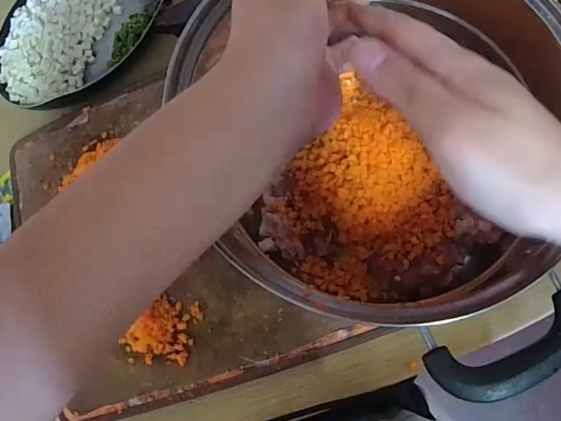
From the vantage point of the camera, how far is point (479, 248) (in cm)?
34.9

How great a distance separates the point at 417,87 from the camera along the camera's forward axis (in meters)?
0.161

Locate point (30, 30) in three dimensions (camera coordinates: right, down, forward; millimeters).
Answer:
(-284, -204, 420)

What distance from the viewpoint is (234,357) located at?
13.88 inches

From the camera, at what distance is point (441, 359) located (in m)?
0.204

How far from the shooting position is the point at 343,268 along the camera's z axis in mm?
344

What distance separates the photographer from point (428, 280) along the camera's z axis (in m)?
0.327

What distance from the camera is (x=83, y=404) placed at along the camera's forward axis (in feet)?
1.166

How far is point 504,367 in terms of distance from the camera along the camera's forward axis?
19.4 centimetres

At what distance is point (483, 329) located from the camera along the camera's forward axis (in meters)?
0.337
